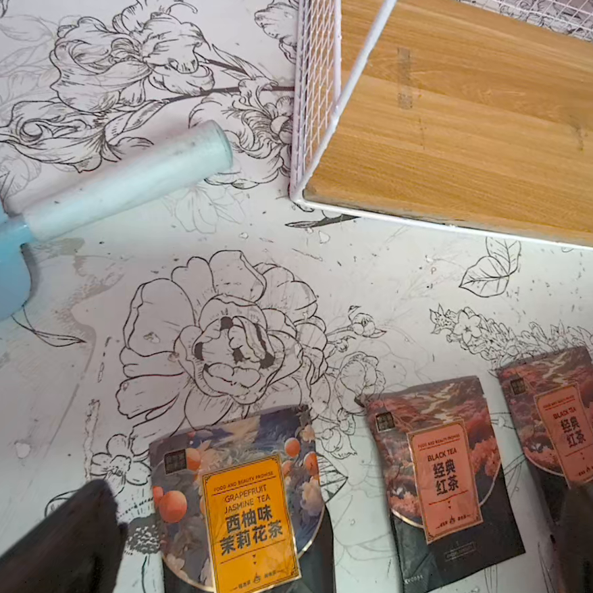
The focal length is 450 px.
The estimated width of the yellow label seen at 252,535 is 3.6 cm.
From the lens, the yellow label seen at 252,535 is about 20.4 cm away.
